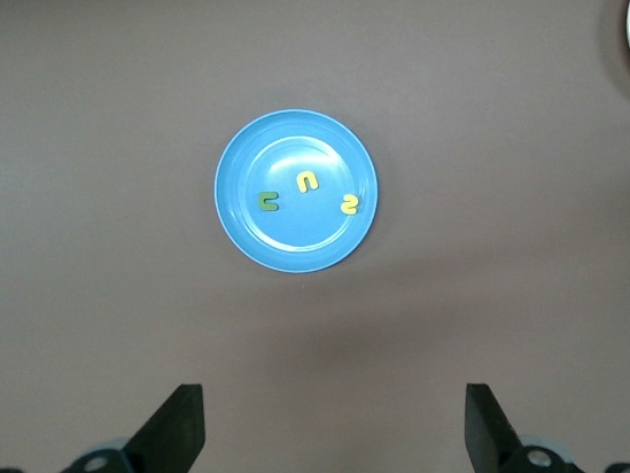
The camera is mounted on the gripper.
Query: how much left or right till im lined up with the blue plate at pixel (295,177)
Give it in cm.
Result: left by 7.5
Query: Does the TCP fall short of the blue plate at pixel (295,177) after 90 cm along its heading? (yes/no)
Result: no
